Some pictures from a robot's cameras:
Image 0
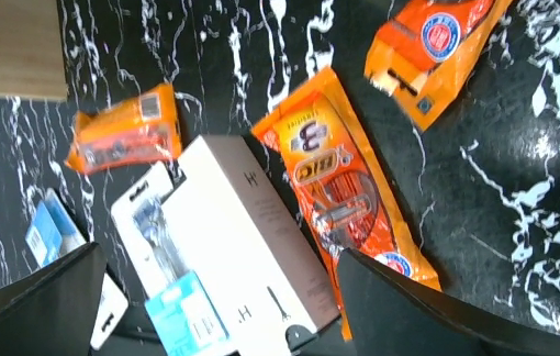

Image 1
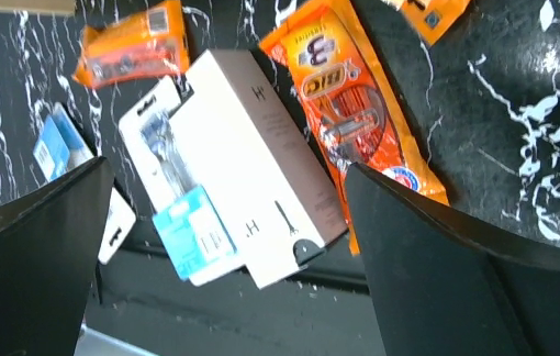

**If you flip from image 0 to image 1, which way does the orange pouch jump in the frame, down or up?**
up

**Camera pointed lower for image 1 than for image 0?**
yes

